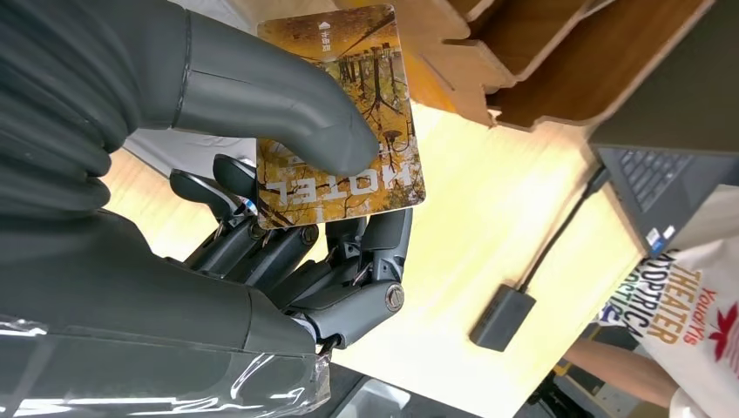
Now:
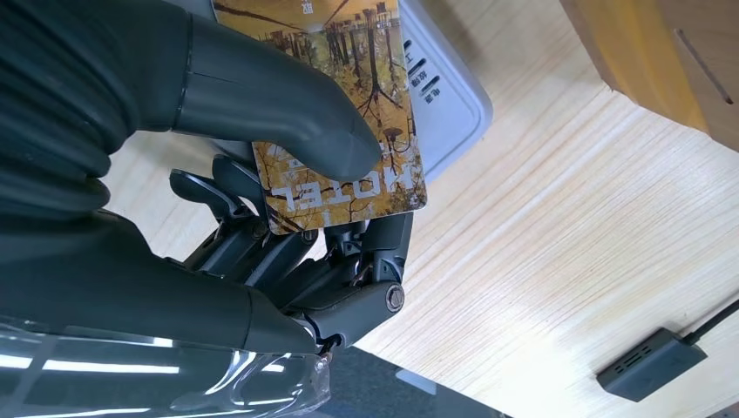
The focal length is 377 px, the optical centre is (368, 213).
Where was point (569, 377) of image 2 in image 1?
[450, 341]
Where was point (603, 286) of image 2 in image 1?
[454, 255]
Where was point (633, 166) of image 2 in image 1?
[449, 160]
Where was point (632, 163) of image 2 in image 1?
[447, 158]
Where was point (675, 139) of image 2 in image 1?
[469, 140]
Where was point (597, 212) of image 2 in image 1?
[434, 196]
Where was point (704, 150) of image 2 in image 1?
[488, 146]
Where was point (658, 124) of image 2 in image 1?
[455, 130]
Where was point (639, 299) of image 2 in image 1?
[481, 262]
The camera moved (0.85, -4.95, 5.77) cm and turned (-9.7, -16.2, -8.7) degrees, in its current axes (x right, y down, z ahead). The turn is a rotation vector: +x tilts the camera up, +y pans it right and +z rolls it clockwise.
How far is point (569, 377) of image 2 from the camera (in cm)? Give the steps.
Match in image 1: (450, 341)
Lens distortion: small
Without the rotation = (450, 341) rotated by (9.7, 16.2, 8.7) degrees = (547, 302)
Disparity in y = 302 - 377 = -75 px
Pixels from centre = 302 - 213 = 89 px
Depth = (focal length * move down - pixels from centre * move ahead) / disparity = (377 * (-4.95) - 89 * 5.77) / (-75) = (-1866.15 - 513.53) / (-75) = -2379.68 / (-75) = 31.7 cm
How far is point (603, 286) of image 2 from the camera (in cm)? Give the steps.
Match in image 1: (454, 255)
Lens distortion: small
Without the rotation = (454, 255) rotated by (9.7, 16.2, 8.7) degrees = (572, 214)
Disparity in y = 214 - 286 = -72 px
Pixels from centre = 214 - 213 = 1 px
Depth = (focal length * move down - pixels from centre * move ahead) / disparity = (377 * (-4.95) - 1 * 5.77) / (-72) = (-1866.15 - 5.77) / (-72) = -1871.92 / (-72) = 26.0 cm
